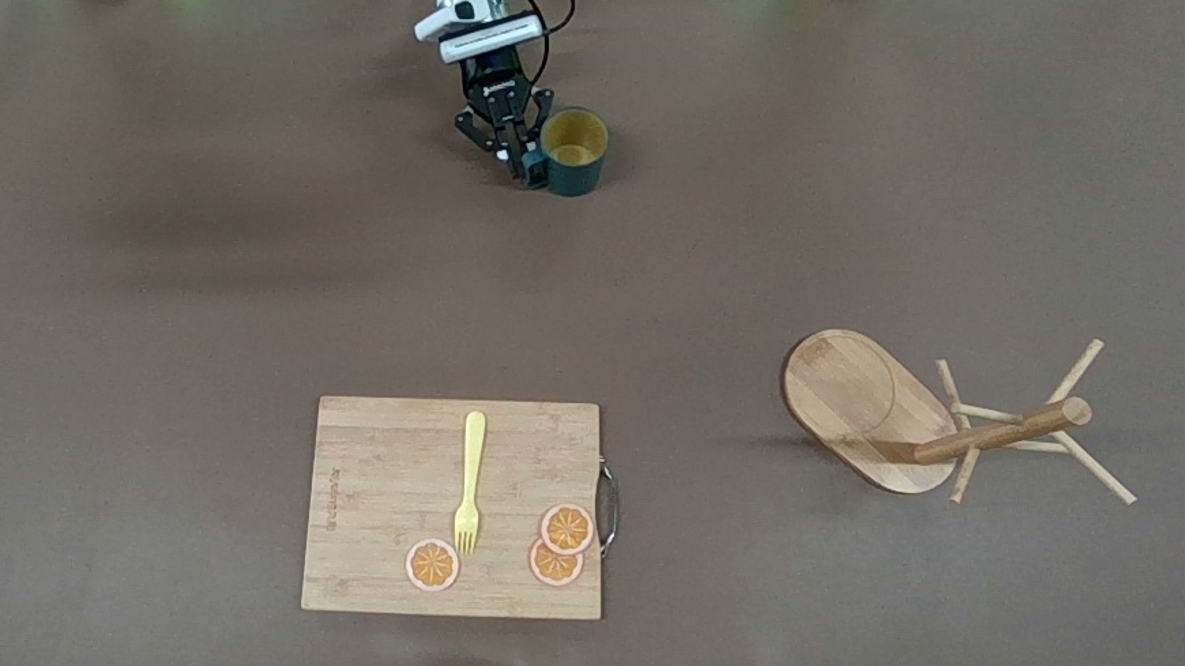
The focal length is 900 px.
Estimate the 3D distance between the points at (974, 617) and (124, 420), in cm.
99.1
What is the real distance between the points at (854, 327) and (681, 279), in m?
0.213
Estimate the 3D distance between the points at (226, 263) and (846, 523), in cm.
80.3
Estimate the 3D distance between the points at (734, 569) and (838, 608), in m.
0.115
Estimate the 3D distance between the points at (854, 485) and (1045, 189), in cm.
48.0
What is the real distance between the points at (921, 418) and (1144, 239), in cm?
39.8
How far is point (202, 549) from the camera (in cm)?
102.2
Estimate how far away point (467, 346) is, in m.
1.102
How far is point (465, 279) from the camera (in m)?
1.131
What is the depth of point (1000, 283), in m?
1.114
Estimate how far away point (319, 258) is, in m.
1.145
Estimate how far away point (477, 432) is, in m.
1.034
